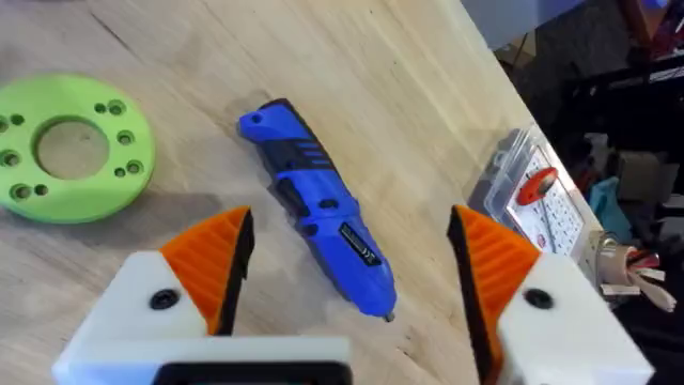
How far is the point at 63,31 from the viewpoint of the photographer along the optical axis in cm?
24.1

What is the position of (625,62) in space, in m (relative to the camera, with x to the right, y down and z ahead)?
(2.038, -0.911, 2.854)

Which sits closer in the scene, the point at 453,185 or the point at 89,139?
the point at 89,139

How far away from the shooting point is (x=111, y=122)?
0.783 ft

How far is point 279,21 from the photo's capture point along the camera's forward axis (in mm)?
325

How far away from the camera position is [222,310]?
0.121 metres

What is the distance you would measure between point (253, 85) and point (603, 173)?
2.203 metres

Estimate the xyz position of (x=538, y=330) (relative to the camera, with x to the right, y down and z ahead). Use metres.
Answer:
(0.051, 0.038, 0.104)

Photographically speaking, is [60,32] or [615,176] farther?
[615,176]

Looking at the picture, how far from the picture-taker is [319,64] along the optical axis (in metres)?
0.347

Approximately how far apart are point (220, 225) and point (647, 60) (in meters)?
3.769

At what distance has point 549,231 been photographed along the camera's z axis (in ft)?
1.616

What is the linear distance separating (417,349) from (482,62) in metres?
0.343

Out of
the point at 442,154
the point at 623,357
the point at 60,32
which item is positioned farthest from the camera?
the point at 442,154

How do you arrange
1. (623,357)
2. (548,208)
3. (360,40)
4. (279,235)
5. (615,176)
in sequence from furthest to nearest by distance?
(615,176), (548,208), (360,40), (279,235), (623,357)

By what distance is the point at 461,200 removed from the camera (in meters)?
0.455

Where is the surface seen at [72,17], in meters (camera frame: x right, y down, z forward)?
(-0.171, -0.106, 0.244)

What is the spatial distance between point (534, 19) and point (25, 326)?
155.6 cm

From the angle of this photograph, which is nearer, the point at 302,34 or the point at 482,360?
the point at 482,360

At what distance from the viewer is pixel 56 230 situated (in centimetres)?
23.9

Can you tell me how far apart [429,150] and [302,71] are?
166 mm

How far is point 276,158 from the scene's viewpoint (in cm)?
29.2

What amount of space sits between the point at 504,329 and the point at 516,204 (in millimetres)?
382
